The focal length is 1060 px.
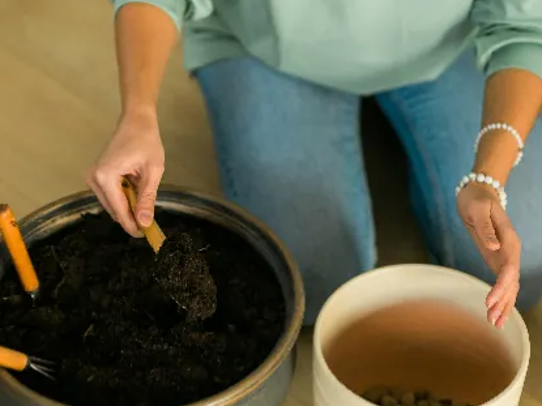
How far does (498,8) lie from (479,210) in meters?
0.29

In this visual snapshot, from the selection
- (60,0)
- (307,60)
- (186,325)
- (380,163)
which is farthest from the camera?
(60,0)

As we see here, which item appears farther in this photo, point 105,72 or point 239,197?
point 105,72

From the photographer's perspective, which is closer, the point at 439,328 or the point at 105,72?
the point at 439,328

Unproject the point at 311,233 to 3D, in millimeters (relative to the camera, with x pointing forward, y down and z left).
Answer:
(1315, 37, -50)

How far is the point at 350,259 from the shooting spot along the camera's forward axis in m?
1.33

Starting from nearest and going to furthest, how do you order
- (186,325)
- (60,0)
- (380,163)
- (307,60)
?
(186,325) < (307,60) < (380,163) < (60,0)

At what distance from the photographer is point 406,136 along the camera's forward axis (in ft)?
4.58

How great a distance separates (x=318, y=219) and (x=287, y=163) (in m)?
0.08

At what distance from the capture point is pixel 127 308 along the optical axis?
103cm

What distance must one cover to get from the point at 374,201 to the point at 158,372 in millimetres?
607

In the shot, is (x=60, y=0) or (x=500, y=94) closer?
(x=500, y=94)

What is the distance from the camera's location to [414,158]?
1386mm

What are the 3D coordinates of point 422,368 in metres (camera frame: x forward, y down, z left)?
(1.22, 0.19, -0.18)

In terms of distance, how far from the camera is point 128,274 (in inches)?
41.6

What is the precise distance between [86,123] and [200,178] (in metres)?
0.22

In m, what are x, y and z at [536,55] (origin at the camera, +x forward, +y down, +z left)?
(1.19, -0.17, -0.30)

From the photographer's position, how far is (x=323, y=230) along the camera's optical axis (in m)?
1.32

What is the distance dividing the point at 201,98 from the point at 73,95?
20 cm

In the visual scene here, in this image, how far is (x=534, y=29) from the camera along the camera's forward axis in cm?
121

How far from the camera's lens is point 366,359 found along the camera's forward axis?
119 centimetres

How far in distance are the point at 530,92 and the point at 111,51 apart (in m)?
0.82

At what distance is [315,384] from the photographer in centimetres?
105
